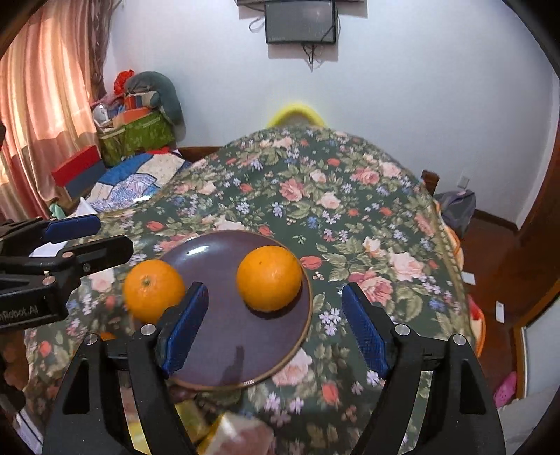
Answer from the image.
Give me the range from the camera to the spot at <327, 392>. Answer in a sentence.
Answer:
The camera is 5.7 in from the spot at <327, 392>.
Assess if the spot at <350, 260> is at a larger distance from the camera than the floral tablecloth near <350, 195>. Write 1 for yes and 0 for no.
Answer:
0
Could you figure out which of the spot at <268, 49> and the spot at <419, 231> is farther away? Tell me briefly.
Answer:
the spot at <268, 49>
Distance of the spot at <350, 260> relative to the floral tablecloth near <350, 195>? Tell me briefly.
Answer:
Estimated: 6.2 in.
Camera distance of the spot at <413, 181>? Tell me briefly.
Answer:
16.4 in or so.
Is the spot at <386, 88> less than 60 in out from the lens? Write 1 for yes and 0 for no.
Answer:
1
